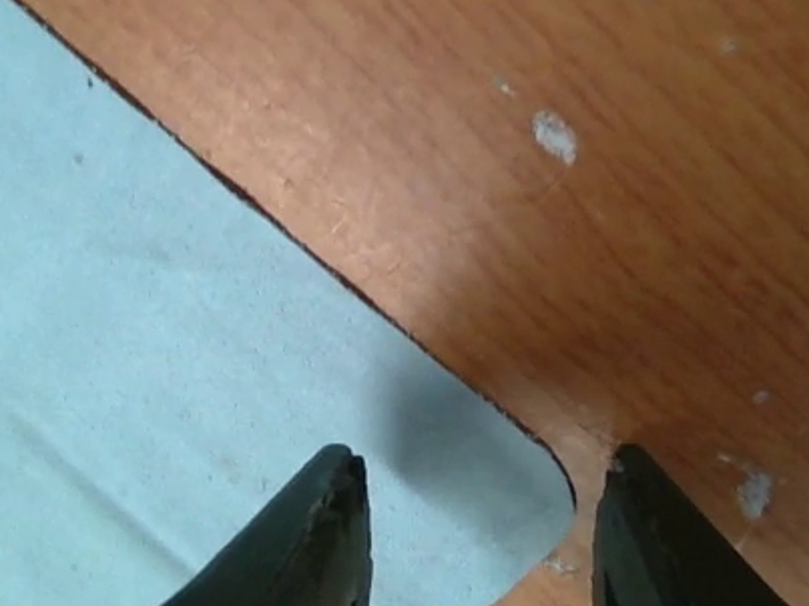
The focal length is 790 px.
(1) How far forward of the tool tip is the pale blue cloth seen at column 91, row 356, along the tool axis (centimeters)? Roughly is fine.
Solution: Roughly 2 centimeters.
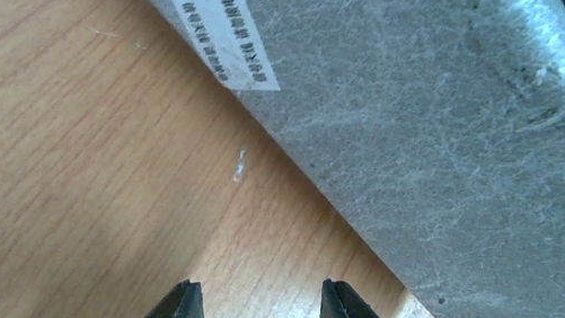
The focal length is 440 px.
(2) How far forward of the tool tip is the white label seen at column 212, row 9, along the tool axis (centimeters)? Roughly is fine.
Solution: Roughly 2 centimeters.
